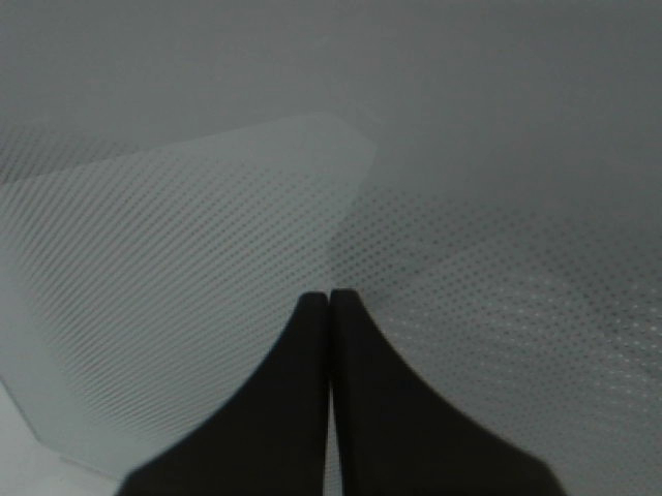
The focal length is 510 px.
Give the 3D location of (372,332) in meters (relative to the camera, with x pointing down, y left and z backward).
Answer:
(0.020, -0.008, -0.097)

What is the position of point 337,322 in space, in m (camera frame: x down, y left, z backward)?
(0.019, -0.002, -0.101)

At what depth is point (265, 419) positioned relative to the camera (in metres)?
0.070

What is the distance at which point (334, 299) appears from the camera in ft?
0.372

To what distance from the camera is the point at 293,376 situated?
8.2cm

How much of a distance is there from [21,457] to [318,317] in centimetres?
25.7

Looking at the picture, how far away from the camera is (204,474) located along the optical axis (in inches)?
2.23

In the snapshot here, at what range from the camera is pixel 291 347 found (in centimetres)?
9.1

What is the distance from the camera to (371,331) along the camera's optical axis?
0.318 ft

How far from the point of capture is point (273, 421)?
7.0 centimetres

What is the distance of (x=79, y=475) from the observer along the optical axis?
0.871 feet

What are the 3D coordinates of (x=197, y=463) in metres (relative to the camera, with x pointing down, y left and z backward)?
(0.028, 0.015, -0.060)

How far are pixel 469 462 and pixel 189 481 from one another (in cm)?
3.1

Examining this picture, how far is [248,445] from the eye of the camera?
6.3cm
